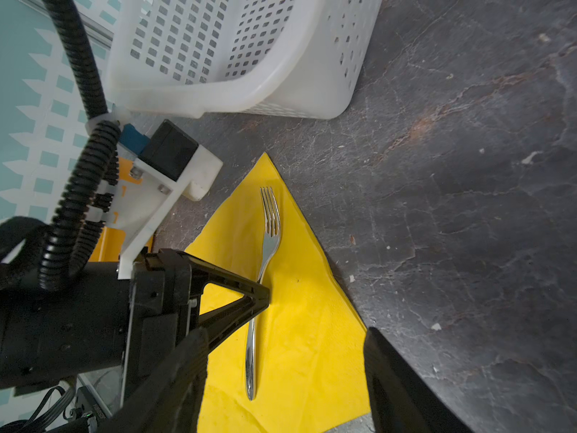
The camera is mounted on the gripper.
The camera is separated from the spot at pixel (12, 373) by 11 centimeters.
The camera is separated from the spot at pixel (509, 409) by 12 centimeters.
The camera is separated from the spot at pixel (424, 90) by 16 centimeters.
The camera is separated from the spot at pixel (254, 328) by 21 centimeters.
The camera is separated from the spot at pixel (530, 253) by 12 centimeters.
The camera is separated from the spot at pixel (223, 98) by 11 centimeters.
